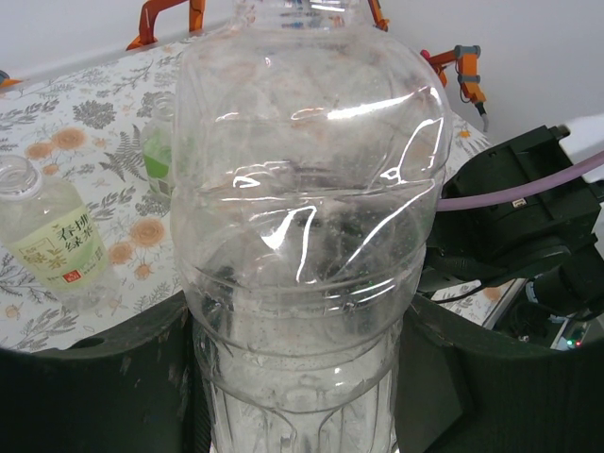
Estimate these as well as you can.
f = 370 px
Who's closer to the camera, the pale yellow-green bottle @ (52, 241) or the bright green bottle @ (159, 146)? The pale yellow-green bottle
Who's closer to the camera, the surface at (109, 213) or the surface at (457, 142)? The surface at (109, 213)
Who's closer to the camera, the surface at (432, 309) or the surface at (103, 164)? The surface at (432, 309)
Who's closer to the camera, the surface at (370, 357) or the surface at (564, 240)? The surface at (370, 357)
